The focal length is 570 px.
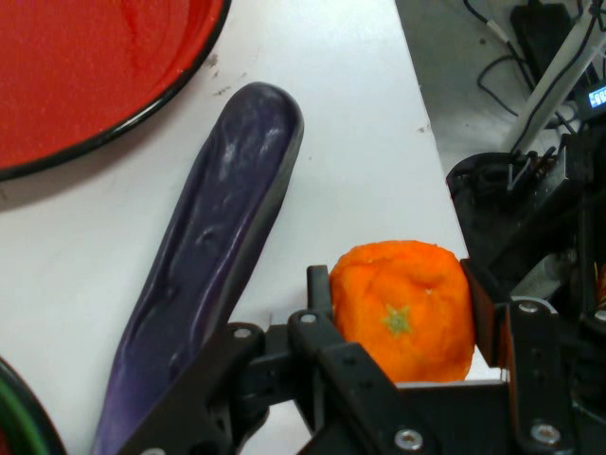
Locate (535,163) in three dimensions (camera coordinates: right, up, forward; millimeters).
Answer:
(280, 76, 696)

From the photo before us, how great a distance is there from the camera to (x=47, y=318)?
244 mm

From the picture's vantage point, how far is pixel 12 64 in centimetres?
29.1

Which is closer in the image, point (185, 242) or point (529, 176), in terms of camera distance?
point (185, 242)

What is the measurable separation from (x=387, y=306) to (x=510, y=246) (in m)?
0.568

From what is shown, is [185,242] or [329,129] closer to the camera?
[185,242]

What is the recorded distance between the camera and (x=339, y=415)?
0.357ft

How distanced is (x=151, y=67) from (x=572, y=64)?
23.21 inches

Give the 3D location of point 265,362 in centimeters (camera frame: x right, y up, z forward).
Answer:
(-0.9, -3.3, 14.0)

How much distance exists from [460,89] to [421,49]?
0.355ft

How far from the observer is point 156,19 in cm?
30.3

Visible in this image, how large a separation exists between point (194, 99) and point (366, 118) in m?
0.089

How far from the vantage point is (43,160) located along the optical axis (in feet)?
0.780

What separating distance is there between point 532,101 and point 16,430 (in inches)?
30.25

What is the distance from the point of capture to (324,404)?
0.120 meters

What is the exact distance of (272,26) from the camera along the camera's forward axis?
0.316 meters

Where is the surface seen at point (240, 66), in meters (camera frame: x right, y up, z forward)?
(-0.034, 0.085, 0.304)

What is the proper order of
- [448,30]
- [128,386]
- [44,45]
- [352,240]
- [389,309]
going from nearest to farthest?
[389,309] < [128,386] < [352,240] < [44,45] < [448,30]

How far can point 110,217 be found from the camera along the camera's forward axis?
0.867 ft

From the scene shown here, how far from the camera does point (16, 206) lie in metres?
0.264

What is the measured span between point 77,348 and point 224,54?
0.166 metres

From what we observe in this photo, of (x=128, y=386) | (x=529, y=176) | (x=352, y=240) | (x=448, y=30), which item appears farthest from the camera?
(x=448, y=30)

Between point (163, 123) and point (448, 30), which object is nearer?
point (163, 123)
